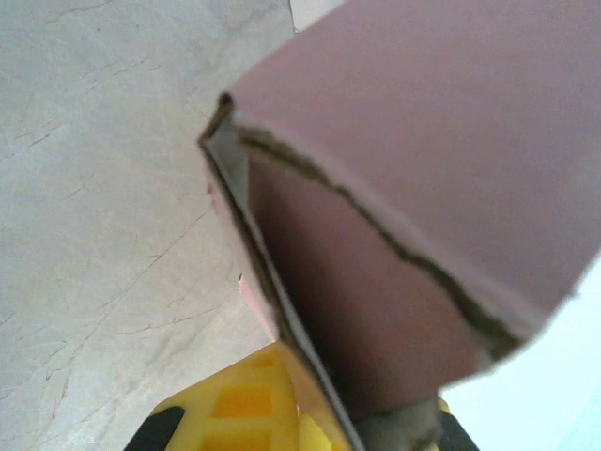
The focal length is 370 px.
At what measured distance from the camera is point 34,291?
0.166m

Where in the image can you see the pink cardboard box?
[422,188]

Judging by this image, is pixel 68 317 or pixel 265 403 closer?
pixel 265 403

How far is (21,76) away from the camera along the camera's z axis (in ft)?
0.536

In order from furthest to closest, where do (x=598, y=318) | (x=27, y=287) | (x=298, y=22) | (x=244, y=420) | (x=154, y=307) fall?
1. (x=598, y=318)
2. (x=298, y=22)
3. (x=154, y=307)
4. (x=27, y=287)
5. (x=244, y=420)

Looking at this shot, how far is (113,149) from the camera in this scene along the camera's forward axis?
0.190 meters

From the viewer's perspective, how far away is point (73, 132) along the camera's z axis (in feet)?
0.583

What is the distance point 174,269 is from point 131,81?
0.106 m

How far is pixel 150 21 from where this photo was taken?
0.668 ft

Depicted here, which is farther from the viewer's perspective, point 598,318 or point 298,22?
point 598,318

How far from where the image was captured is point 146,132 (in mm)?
202

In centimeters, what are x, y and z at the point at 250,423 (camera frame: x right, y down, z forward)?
(-0.7, 3.2, 6.0)

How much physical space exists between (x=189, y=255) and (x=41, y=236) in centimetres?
7.5

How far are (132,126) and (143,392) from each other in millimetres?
145

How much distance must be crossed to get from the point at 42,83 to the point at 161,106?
57 mm

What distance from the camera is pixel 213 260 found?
0.232 metres

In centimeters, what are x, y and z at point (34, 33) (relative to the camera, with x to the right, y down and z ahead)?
(-11.9, -8.8, 16.7)

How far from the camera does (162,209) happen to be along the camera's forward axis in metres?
0.209
